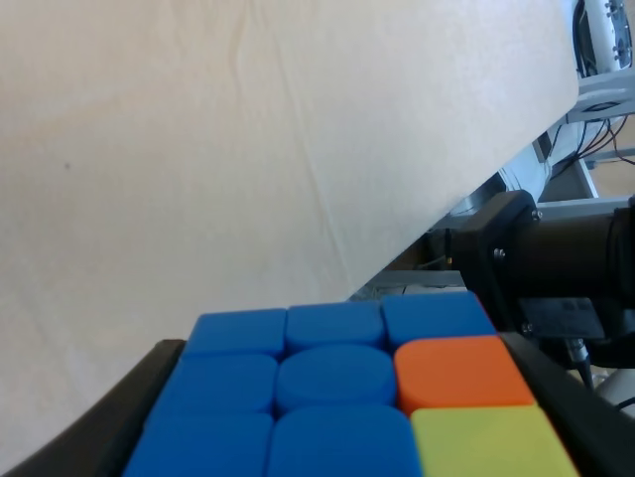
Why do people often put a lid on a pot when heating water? A lid keeps the heat in, so the water boils sooner.
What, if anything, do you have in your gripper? I'm holding a puzzle cube between my black fingers.
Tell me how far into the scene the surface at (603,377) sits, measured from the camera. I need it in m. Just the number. 0.538
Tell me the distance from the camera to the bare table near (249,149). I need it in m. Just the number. 0.409
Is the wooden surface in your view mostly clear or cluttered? Mostly clear
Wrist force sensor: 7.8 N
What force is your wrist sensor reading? My wrist sensor is reading 7.8 N.
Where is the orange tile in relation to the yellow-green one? The orange tile is right next to the yellow-green one, on the same face.
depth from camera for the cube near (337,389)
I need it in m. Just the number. 0.086
